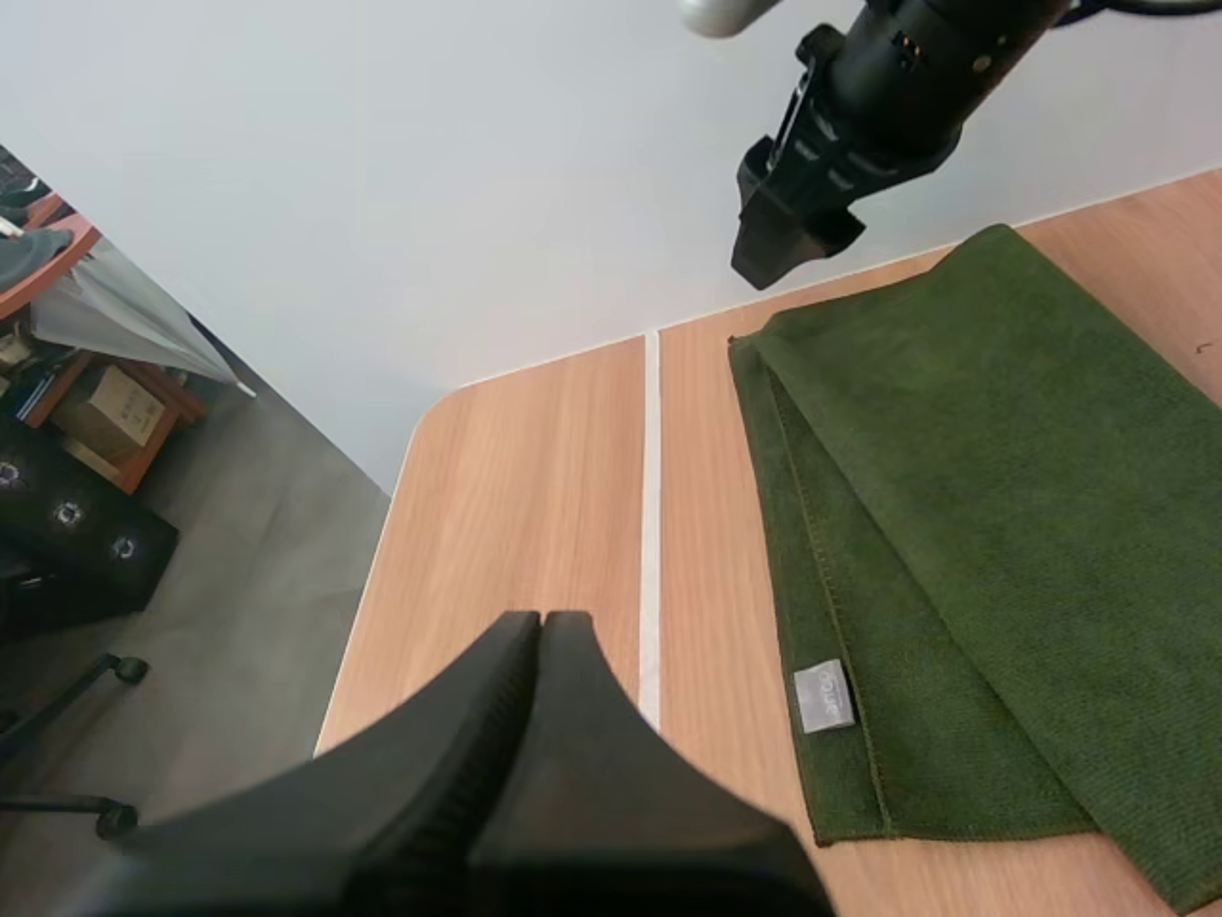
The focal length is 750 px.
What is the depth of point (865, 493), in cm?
41.3
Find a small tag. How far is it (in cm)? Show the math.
Location: (823, 692)
Edges: (815, 664), (830, 731)
Size in the image = √((830 − 815)² + (731 − 664)²) = 69 px
Actual size ≈ 3.2 cm
Depth = focal length × actual size / size in the image = 750 × 3.2 / 69 = 34.8 cm
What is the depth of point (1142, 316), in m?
0.423
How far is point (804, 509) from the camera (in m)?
0.417
